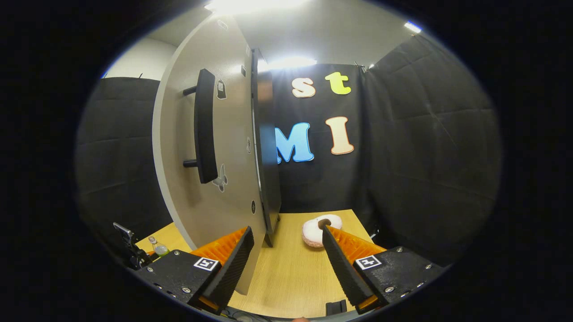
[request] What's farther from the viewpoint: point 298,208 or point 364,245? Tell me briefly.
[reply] Probably point 298,208.
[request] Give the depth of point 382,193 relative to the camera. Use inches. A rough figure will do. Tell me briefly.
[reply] Estimated at 28 inches.
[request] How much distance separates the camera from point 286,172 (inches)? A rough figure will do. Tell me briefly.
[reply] Roughly 38 inches.
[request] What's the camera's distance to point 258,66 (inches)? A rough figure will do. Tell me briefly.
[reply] 15 inches, roughly.
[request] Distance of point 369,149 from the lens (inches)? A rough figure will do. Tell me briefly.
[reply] 33 inches.
